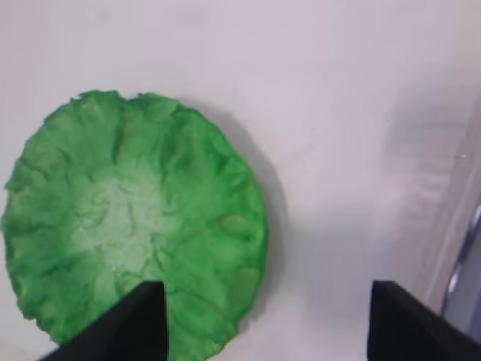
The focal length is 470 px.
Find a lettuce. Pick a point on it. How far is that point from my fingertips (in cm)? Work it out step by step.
Where the fingertips would meet: pixel (267, 311), depth ≈ 12.2 cm
Lettuce: pixel (137, 227), depth ≈ 19.4 cm
Ahead = object depth − fingertip depth = 19.4 − 12.2 = 7.2 cm
Right of the fingertips ≈ -5.4 cm
Down from the fingertips ≈ -2.0 cm
Straight-line distance = √(ahead² + right² + down²) = √(7.2² + (-5.4)² + (-2.0)²) = 9.2 cm
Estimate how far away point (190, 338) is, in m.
0.192
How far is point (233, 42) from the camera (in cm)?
20.0
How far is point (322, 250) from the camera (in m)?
0.203
